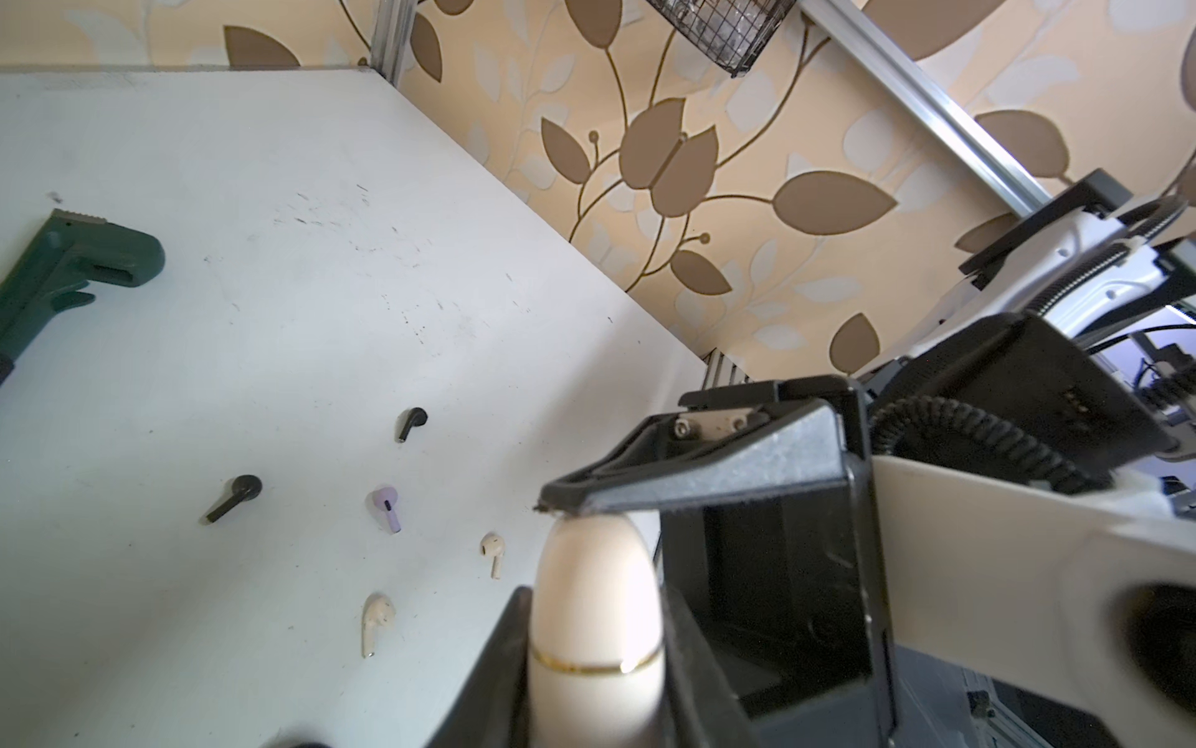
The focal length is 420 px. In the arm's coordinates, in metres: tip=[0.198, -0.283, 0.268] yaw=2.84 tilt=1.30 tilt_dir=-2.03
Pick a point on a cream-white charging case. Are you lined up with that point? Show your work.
Cream-white charging case: at (598, 641)
Where the gripper would land, going straight down: (593, 614)
Error right in the image ≈ -0.015 m
Error up in the image ≈ -0.013 m
Image right, in the arm's axes = (cos(yaw), sin(yaw)) = (cos(2.84), sin(2.84)) = (-0.955, 0.297)
Image up, in the arm's axes = (-sin(yaw), cos(yaw)) = (-0.297, -0.955)
Move = error right × image right + error up × image up = -0.015 × (-0.955, 0.297) + (-0.013) × (-0.297, -0.955) = (0.018, 0.008) m
Target = tip + move = (0.198, -0.283) + (0.018, 0.008) = (0.216, -0.275) m
Distance to move = √(0.018² + 0.008²) = 0.01970 m
Lined up (within 0.02 m)? 0.01970 < 0.02, so yes
